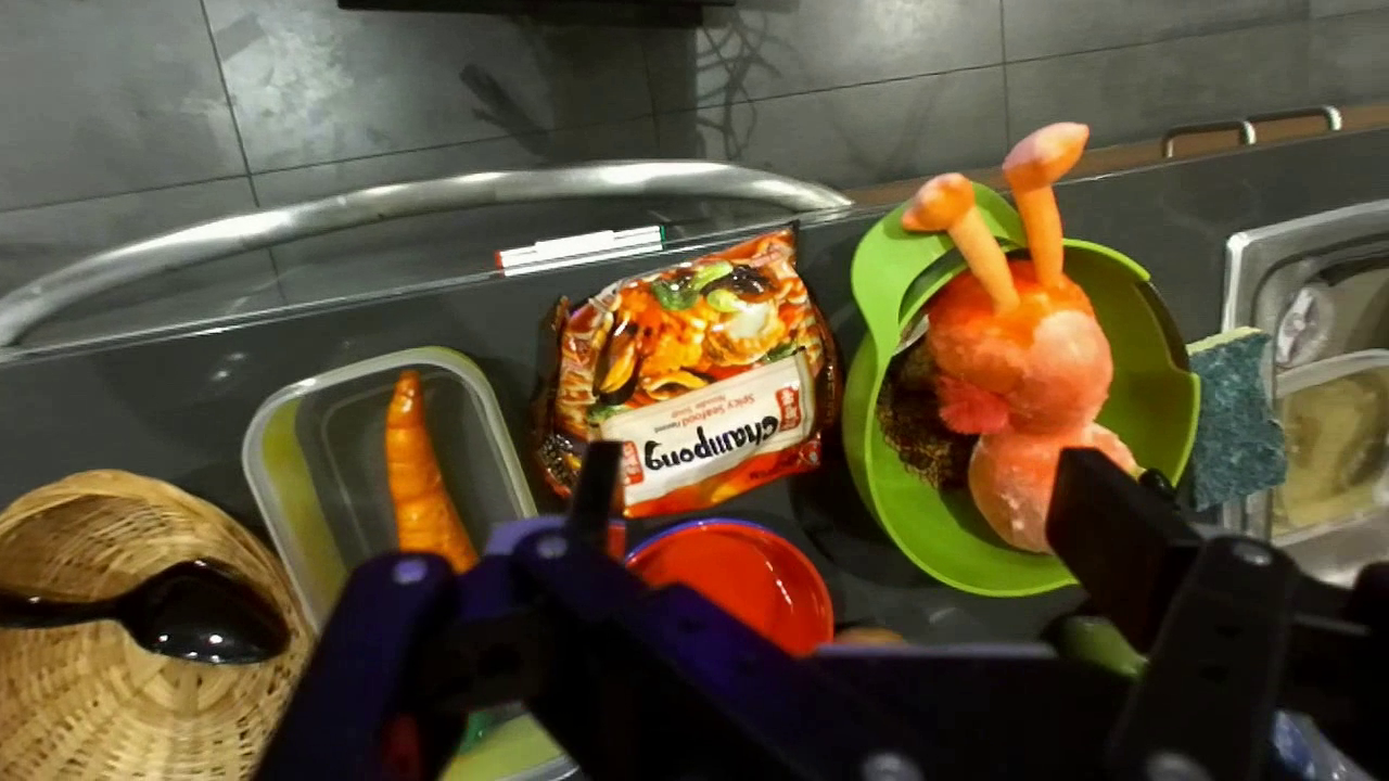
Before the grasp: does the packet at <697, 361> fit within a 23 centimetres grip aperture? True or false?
true
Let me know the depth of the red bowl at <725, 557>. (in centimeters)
The camera is 45.6 centimetres from the red bowl at <725, 557>.
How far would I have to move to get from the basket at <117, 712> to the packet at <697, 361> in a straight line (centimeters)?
My estimate is 36.0 centimetres.
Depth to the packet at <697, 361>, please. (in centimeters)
41.0 centimetres from the camera.
